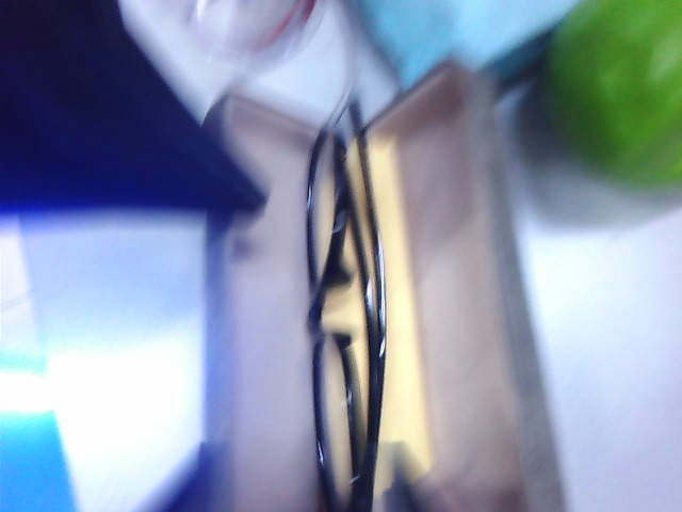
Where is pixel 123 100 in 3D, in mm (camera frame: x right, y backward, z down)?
(-52, -114, -36)

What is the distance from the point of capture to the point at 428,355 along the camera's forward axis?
6.94 inches

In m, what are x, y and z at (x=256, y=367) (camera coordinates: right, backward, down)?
(-0.031, -0.163, 0.038)

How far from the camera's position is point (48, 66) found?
9.5 cm

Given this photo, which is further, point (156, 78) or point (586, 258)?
point (586, 258)

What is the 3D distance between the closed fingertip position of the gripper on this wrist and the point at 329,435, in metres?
0.078

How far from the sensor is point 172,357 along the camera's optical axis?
0.205m

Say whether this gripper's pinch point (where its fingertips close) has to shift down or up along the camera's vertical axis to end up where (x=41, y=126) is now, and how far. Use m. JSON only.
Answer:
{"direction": "up", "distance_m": 0.061}

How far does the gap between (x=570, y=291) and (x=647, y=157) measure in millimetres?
61

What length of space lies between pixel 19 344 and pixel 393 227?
172mm

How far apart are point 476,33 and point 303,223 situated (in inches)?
3.86

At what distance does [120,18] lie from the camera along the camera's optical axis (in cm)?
12.0

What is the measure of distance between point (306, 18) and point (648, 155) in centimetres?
15.4

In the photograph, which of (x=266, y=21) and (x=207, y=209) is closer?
(x=207, y=209)

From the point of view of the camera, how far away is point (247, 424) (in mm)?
157

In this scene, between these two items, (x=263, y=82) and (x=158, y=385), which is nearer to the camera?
(x=158, y=385)

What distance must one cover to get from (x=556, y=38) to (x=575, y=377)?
0.408 feet

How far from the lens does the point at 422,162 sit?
0.186 meters

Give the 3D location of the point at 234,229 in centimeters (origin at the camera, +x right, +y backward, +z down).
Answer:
(-3.9, -17.0, -0.9)

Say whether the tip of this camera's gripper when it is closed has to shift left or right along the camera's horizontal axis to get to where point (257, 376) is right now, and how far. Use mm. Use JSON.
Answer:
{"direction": "left", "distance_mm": 21}

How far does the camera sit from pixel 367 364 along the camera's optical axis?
0.577 feet

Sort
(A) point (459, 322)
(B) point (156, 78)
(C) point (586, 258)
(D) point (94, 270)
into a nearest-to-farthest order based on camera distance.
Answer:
1. (B) point (156, 78)
2. (A) point (459, 322)
3. (C) point (586, 258)
4. (D) point (94, 270)

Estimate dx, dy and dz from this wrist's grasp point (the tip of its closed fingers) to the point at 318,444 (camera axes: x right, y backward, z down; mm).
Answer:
(-1, -73, 29)

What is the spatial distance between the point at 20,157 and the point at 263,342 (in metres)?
0.091

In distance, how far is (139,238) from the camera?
0.221 metres

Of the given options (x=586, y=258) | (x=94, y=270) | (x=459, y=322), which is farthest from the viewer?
(x=94, y=270)

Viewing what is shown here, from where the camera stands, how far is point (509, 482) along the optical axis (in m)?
0.151
